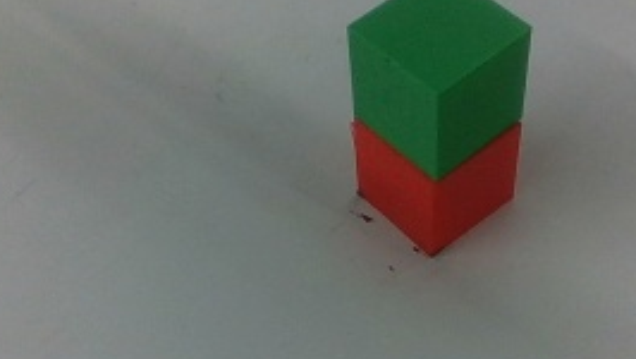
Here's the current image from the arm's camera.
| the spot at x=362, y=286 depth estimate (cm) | 46.0 |
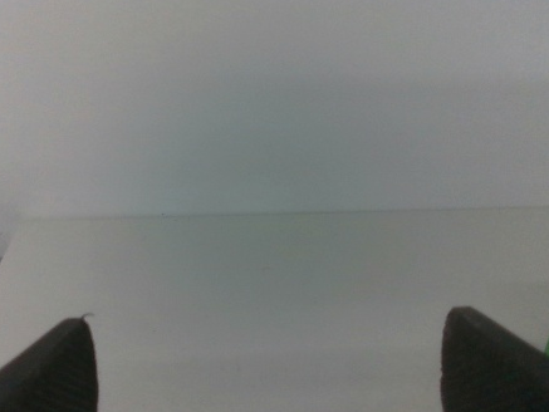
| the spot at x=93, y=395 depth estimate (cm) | 11.5 |
